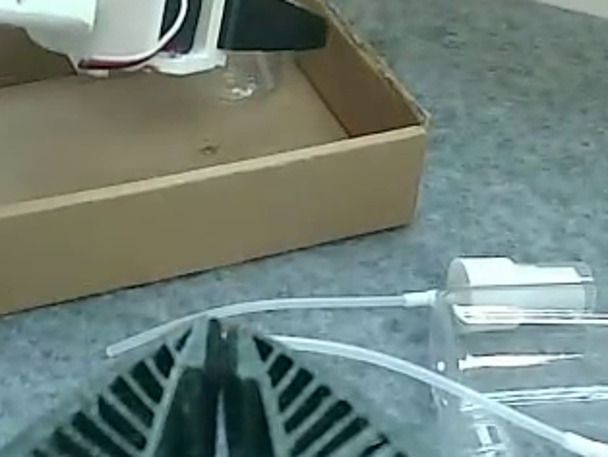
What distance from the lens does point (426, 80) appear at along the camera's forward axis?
39.4 centimetres

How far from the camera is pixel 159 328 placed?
10.72 inches

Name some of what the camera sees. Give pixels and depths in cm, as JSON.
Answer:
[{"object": "box", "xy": [204, 192], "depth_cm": 27.2}]

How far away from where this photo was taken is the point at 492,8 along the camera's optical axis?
451mm

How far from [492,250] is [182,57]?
0.413 feet

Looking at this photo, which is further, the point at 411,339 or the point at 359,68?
the point at 359,68

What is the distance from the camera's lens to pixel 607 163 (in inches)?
13.64

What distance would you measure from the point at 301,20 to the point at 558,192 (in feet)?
0.385

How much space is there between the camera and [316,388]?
0.111 m

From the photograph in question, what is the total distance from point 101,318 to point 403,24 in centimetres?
23.5

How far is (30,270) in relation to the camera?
10.59 inches

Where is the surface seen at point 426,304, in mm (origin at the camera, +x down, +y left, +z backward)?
(25, -40, -286)

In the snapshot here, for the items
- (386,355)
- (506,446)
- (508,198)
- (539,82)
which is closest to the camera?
(506,446)

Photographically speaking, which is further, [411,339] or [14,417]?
[411,339]

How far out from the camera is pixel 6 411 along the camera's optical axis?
252 mm

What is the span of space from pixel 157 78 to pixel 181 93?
0.059 ft

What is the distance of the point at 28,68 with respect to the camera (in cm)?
38.6

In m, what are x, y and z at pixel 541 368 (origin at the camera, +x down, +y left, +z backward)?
(0.042, -0.071, -0.266)
